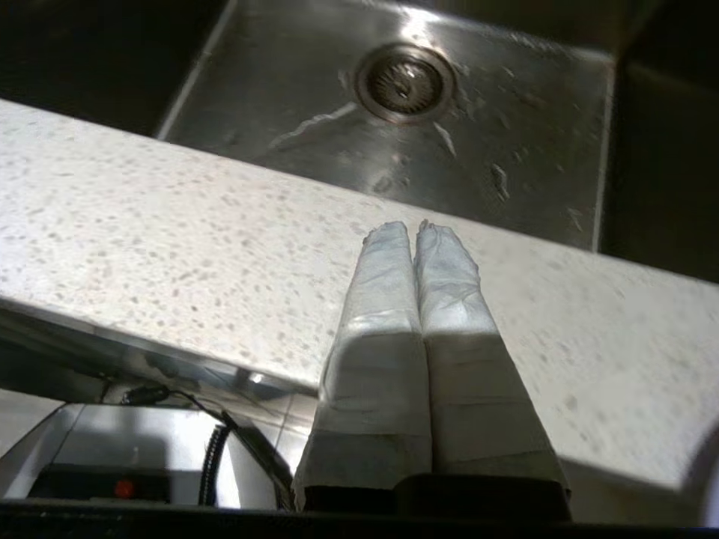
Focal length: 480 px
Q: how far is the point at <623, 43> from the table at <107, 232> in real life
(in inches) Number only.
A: 23.6
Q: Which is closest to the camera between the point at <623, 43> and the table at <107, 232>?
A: table at <107, 232>
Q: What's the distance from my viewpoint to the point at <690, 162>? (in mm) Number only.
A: 383
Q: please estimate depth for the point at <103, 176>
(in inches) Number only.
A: 9.1
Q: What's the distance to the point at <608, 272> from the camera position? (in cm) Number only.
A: 21.6
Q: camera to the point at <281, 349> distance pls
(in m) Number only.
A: 0.199
